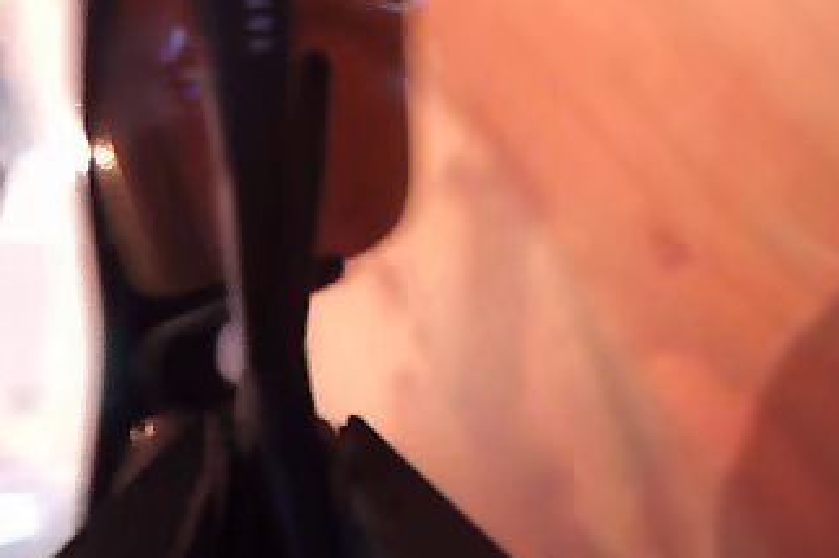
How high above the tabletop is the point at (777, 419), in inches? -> The point at (777, 419) is 0.0 inches above the tabletop.
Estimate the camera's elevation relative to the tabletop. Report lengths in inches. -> The lens's height over the tabletop is 5.8 inches.
